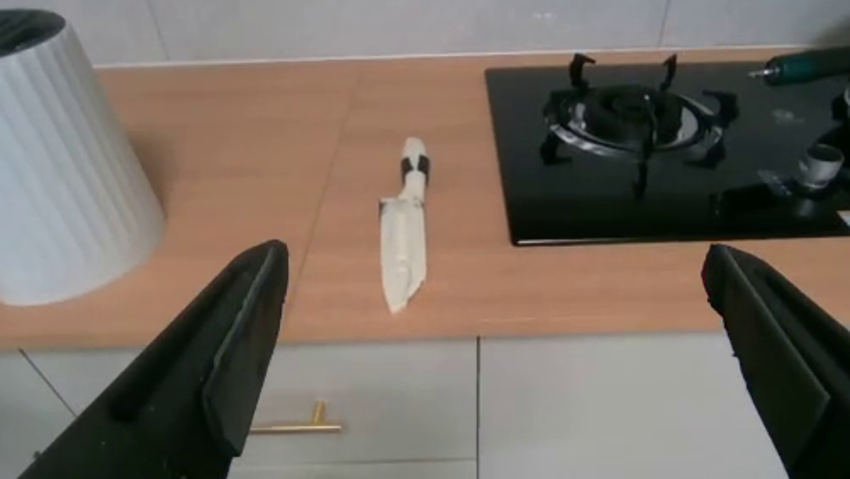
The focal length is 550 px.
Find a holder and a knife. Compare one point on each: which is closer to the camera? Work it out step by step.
Holder: pixel (29, 160), depth ~ 39.6 cm
Knife: pixel (406, 245), depth ~ 49.4 cm
Depths: 39.6 < 49.4
Closer to the camera: holder
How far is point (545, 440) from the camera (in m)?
0.63
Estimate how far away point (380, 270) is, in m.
0.49
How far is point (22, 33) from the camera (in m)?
0.40
